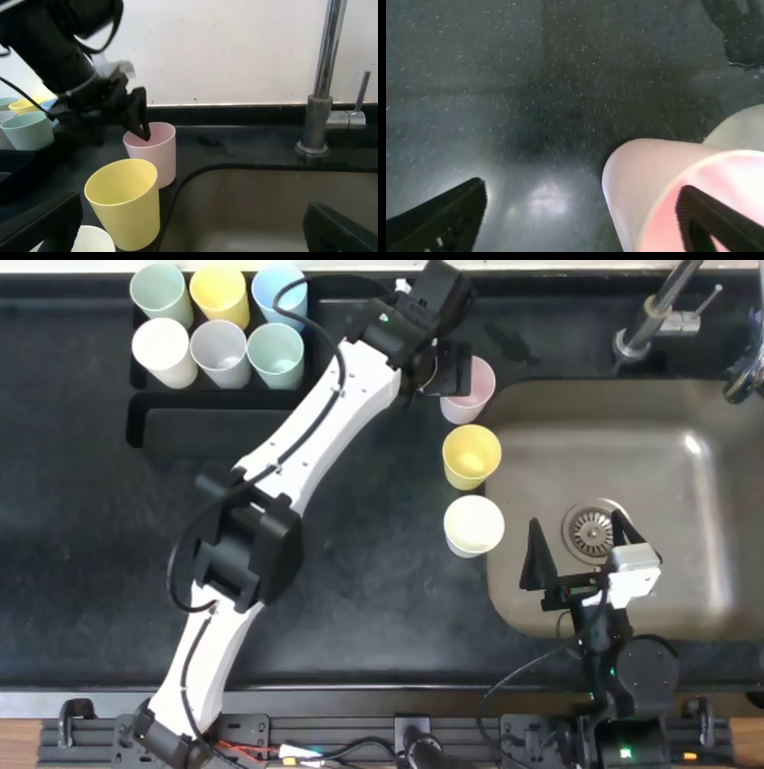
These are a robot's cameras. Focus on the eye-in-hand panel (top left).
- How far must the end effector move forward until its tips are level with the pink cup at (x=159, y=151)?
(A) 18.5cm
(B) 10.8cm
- (A)
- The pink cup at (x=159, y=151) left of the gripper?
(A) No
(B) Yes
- (B)
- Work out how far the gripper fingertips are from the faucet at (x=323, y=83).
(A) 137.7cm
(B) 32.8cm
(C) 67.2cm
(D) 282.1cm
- (B)
